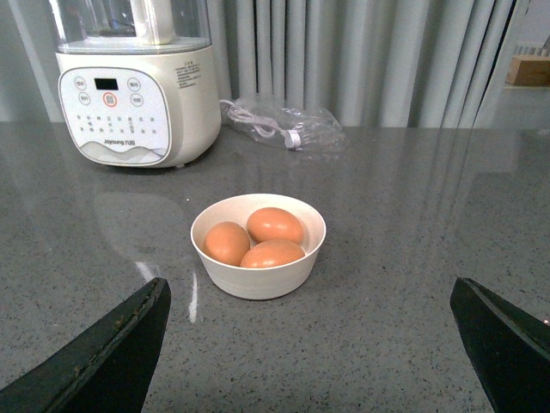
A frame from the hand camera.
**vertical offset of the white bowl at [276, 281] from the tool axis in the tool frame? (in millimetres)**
Shift 112 mm down.

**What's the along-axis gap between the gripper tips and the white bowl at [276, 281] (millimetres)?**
I'd say 128 mm.

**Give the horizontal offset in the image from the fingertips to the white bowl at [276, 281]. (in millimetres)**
Estimate: 8 mm to the left.

